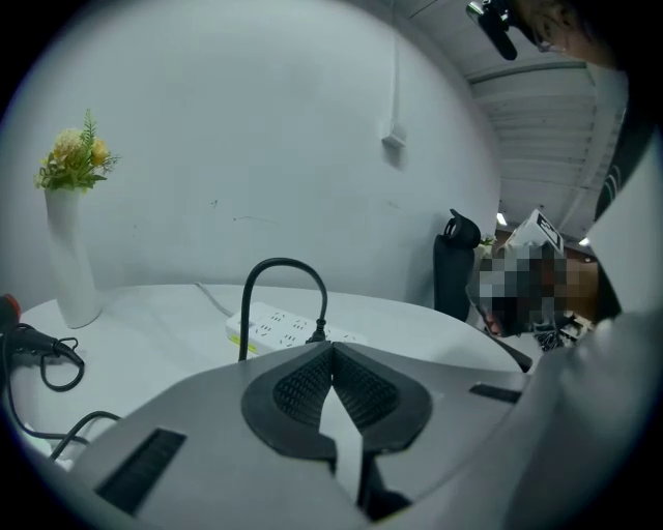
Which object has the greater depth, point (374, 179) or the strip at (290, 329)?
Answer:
point (374, 179)
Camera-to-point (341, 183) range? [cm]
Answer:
~46.9 centimeters
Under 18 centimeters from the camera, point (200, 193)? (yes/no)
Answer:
no
